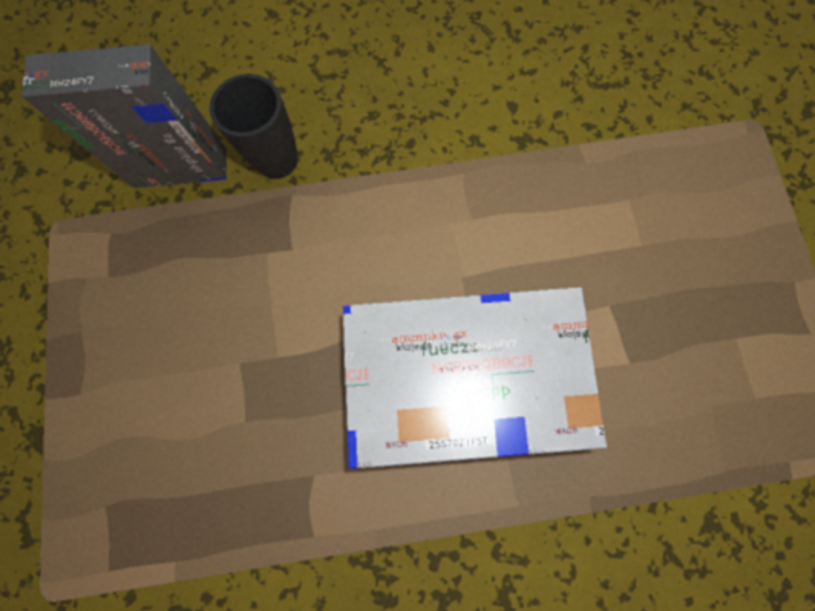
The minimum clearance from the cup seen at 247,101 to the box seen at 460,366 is 15.4 cm.
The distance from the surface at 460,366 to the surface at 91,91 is 33.1 cm.
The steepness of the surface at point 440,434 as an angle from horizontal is 0 deg.
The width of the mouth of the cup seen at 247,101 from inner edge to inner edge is 5.2 cm.
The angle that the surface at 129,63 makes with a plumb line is 90 deg.
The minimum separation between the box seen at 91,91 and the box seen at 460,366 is 19.2 cm.
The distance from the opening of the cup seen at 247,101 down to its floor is 8.1 cm.
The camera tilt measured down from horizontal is 75 deg.
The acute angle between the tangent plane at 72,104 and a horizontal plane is 90 deg.
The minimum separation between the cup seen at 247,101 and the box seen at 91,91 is 2.0 cm.
